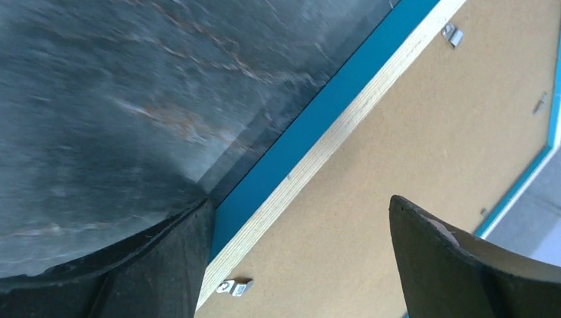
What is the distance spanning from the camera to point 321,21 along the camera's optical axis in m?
0.140

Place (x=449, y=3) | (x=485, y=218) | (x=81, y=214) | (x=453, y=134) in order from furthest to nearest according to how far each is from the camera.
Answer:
1. (x=485, y=218)
2. (x=453, y=134)
3. (x=449, y=3)
4. (x=81, y=214)

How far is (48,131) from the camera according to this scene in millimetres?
106

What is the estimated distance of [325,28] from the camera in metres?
0.143

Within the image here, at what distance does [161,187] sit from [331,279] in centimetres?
14.8

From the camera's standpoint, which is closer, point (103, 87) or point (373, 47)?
point (103, 87)

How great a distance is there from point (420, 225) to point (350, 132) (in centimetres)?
6.6

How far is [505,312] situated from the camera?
5.8 cm

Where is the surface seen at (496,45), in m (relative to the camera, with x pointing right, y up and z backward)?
(0.147, 0.077, -0.214)

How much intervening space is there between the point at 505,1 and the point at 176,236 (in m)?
0.233

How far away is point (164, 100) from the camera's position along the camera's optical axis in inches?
4.75

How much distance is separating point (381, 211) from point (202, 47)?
0.168 meters

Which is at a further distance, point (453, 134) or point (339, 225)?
point (453, 134)

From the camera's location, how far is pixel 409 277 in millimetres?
113

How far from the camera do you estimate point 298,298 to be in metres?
0.220

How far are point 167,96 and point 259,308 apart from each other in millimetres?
140

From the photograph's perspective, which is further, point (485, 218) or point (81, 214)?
point (485, 218)

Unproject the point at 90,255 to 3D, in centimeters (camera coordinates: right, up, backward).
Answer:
(-4.8, -2.4, -8.7)

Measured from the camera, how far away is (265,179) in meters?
0.151

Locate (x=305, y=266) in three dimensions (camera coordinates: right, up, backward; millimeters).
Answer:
(16, -67, -206)

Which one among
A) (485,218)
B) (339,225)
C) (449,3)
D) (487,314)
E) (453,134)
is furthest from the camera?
(485,218)

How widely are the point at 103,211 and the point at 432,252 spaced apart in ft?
0.378

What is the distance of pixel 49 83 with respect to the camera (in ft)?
0.330
